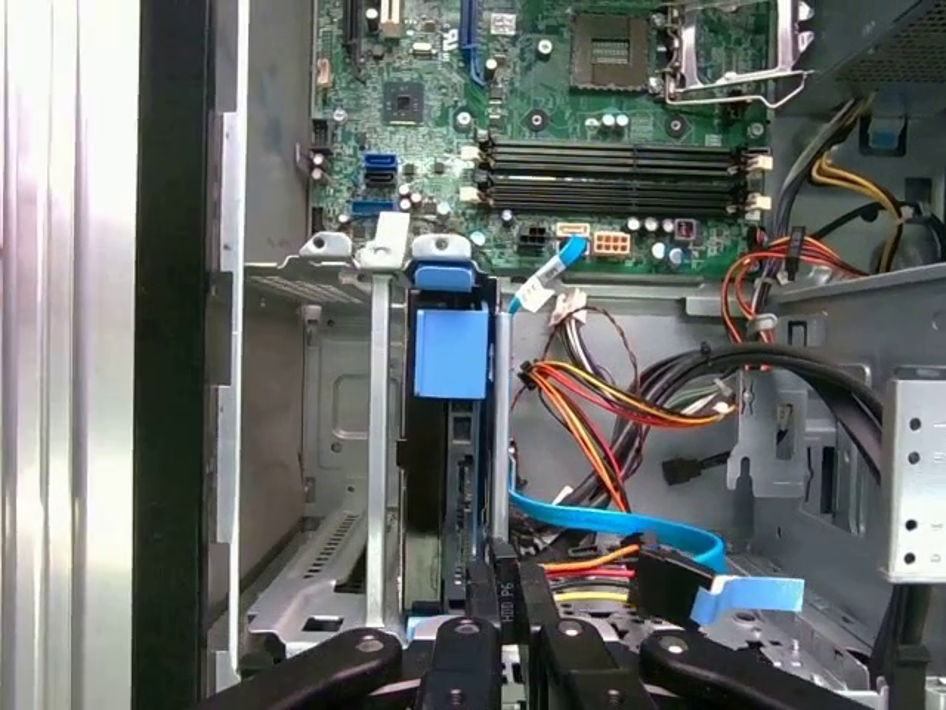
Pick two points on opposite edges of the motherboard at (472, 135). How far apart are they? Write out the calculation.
Real span ≈ 24.4 cm
Endpoints: (312, 133), (768, 140)
Apparent span = √((768 − 312)² + (140 − 133)²) = 456 px
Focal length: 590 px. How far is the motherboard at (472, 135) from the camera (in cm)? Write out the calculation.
Depth = focal length × real span ÷ apparent span = 590 × 24.4 ÷ 456 = 31.6 cm
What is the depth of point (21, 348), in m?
0.331
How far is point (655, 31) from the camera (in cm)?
31.3
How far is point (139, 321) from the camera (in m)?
0.157
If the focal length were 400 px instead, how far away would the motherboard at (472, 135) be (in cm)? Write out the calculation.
Depth = focal length × real span ÷ apparent span = 400 × 24.4 ÷ 456 = 21.4 cm
